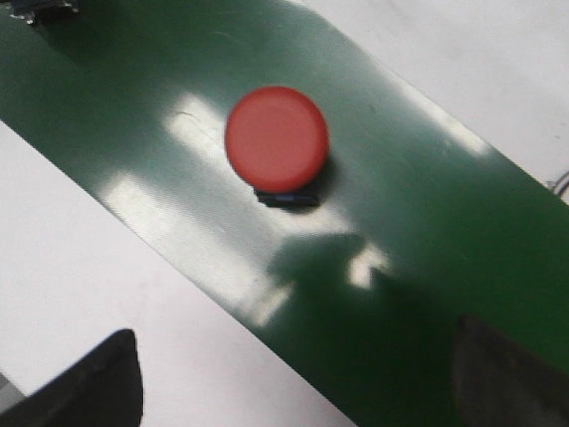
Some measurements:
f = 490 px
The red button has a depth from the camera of 17.3 centimeters.
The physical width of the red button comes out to 3.7 centimeters.
